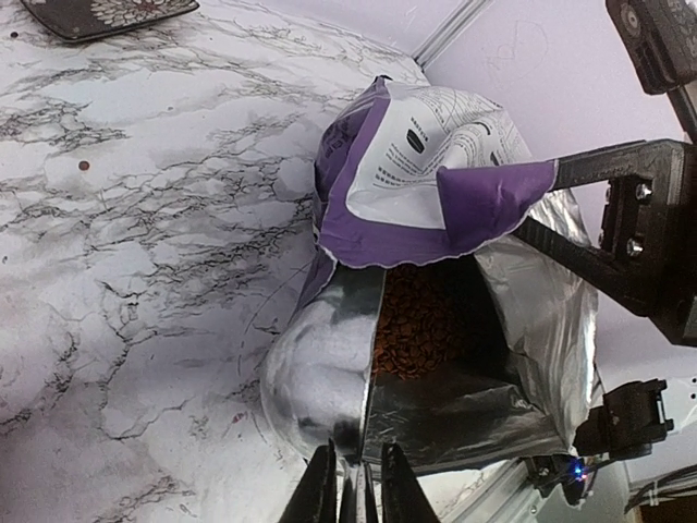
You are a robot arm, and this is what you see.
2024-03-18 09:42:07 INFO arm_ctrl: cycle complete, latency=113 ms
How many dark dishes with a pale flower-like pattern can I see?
There is one, partly in view at the top left.
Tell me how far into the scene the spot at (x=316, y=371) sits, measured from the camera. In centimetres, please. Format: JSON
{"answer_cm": 10.3}
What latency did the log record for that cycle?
113 ms
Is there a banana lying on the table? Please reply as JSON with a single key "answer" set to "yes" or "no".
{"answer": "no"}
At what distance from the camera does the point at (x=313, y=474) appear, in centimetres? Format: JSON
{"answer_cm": 7.3}
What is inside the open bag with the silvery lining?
A pile of small reddish-brown pieces is inside the bag.
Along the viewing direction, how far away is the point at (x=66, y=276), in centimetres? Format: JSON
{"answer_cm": 18.8}
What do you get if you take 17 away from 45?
Taking 17 away from 45 leaves 28.
